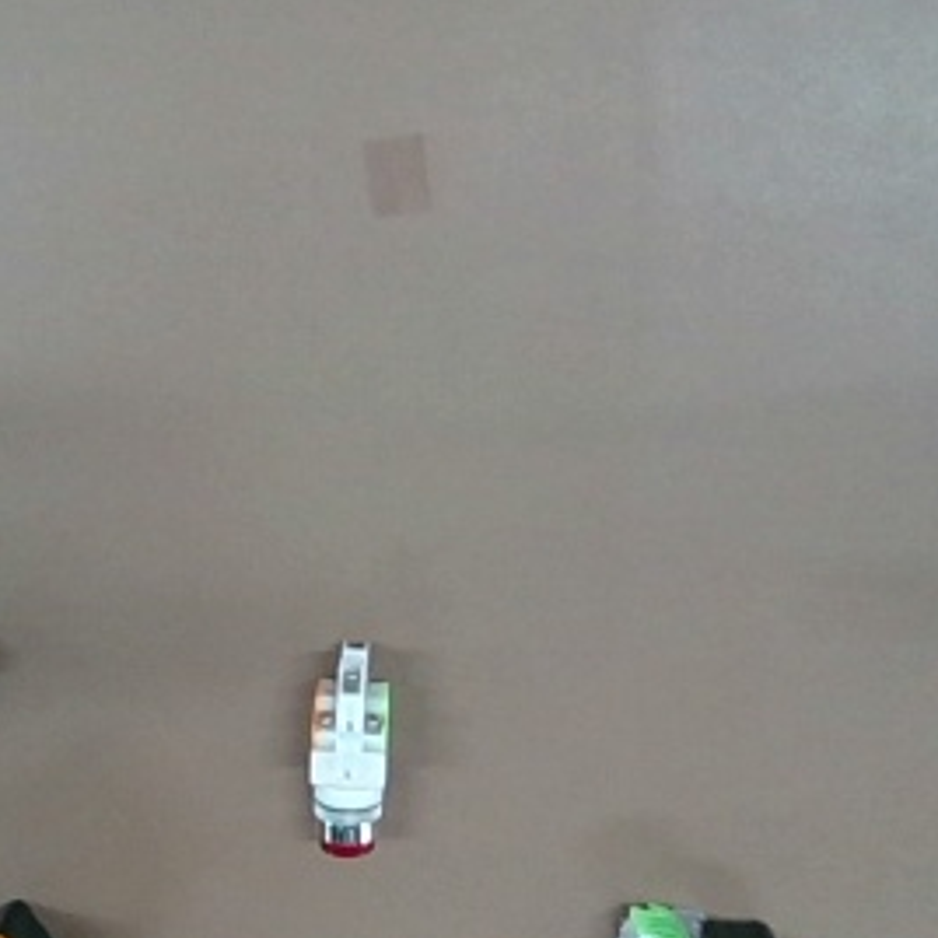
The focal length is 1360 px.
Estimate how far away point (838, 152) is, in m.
0.527
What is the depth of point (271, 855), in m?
0.577
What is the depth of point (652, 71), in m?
0.523
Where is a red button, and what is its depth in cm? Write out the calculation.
Location: (351, 754)
Endpoints: (350, 645), (350, 855)
Apparent size = 855 − 645 = 210 px
True size ≈ 8.4 cm
Distance = focal length × true size ÷ apparent size = 1360 × 8.4 ÷ 210 = 54.4 cm
